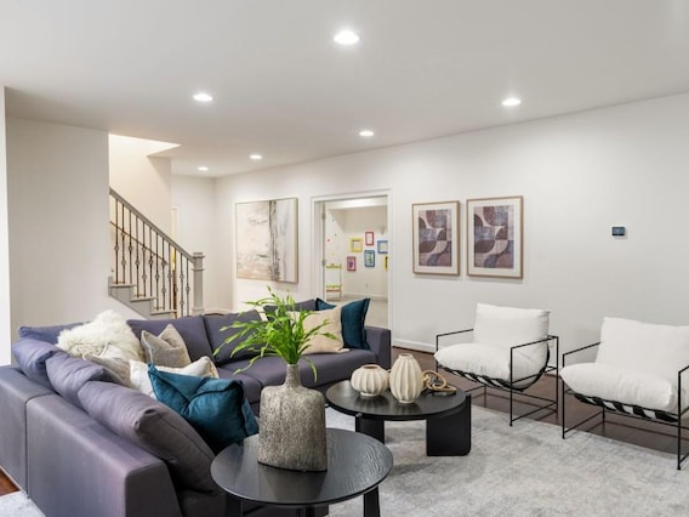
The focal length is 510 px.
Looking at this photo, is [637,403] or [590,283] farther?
[590,283]

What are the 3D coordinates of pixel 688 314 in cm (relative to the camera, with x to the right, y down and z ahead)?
(302, 49, 438)

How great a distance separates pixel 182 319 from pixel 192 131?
9.24ft

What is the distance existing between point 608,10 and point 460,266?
11.5 feet

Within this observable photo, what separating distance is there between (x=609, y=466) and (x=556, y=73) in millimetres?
2819

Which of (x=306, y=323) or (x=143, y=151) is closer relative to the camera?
(x=306, y=323)

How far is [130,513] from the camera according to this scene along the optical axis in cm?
167

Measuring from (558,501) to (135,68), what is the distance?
3.98 meters

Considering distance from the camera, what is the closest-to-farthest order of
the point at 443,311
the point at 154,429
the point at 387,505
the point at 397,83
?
the point at 154,429 → the point at 387,505 → the point at 397,83 → the point at 443,311

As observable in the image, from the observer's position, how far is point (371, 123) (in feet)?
17.9

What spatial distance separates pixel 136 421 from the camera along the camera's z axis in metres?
1.75

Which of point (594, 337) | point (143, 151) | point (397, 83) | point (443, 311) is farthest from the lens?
point (143, 151)

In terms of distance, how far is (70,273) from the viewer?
570 centimetres

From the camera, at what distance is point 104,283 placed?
19.4ft

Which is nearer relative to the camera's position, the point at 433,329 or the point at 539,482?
the point at 539,482

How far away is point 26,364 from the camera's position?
9.14 feet

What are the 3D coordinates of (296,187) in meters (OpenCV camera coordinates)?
(-0.77, -1.14, 8.15)

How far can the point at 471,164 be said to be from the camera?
5.87 metres

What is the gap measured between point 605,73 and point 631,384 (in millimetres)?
2333

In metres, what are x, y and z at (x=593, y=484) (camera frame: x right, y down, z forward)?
(1.41, 1.27, 2.82)

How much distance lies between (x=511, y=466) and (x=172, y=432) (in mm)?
2151

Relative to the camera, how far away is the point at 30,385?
2.73m

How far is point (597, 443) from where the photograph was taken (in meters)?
3.41
